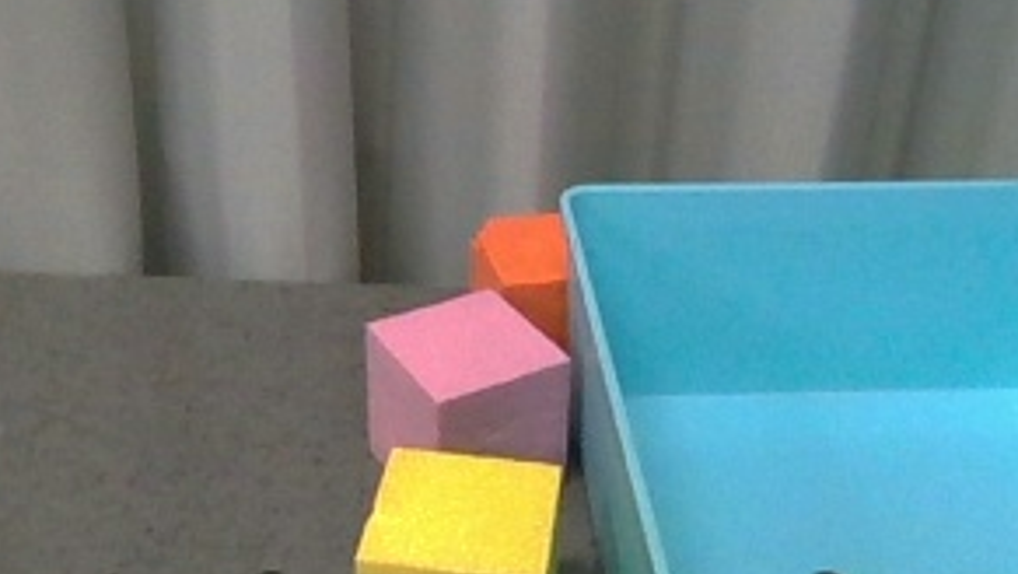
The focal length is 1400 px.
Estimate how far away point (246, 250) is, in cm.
71.9
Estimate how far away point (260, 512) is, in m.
0.549
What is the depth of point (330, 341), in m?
0.662
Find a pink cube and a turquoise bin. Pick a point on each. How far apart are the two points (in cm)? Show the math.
Pink cube: pixel (467, 383), depth: about 51.2 cm
Turquoise bin: pixel (1005, 404), depth: about 61.0 cm
Offset in the image plane: about 24.2 cm
Depth offset = 61.0 - 51.2 = 9.8 cm
Total distance = sqrt(offset in the image plane^2 + depth offset^2) = sqrt(24.2^2 + 9.8^2) = 26.1 cm
